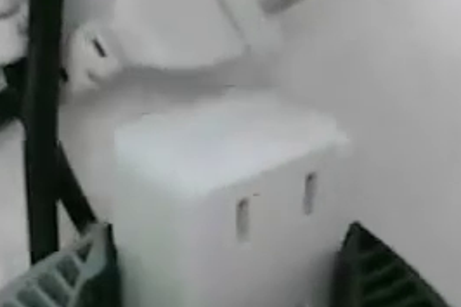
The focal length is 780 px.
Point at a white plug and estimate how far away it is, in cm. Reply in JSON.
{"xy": [229, 195], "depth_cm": 9.5}
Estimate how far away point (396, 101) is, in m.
0.120
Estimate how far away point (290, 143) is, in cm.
10.2
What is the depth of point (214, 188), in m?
0.094
